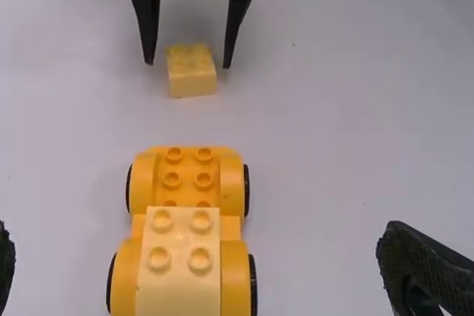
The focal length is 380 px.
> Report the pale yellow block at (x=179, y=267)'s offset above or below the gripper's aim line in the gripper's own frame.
Down 4.7 centimetres.
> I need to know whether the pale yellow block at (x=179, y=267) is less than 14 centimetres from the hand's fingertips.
Yes.
